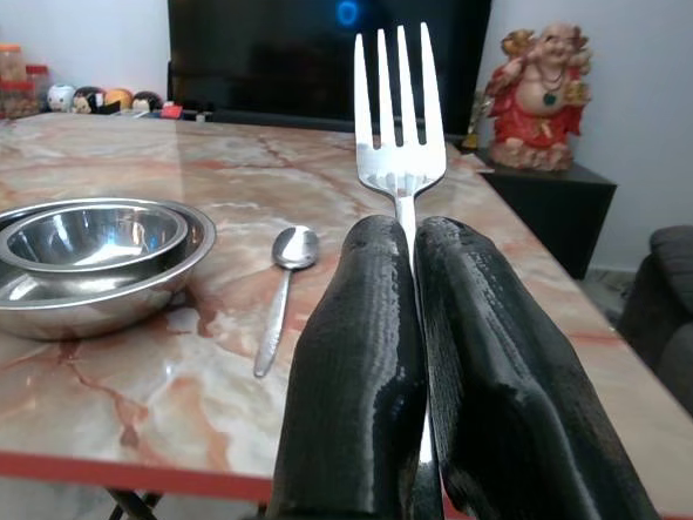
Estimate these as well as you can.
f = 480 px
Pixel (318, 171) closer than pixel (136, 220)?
No
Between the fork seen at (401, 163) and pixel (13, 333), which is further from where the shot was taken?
Pixel (13, 333)
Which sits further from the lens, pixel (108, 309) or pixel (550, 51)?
Pixel (550, 51)
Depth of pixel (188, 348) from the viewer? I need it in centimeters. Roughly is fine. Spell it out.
Twenty-eight centimetres
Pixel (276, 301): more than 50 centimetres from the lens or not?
No
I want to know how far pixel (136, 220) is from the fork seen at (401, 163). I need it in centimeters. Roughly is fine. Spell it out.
Twenty-eight centimetres
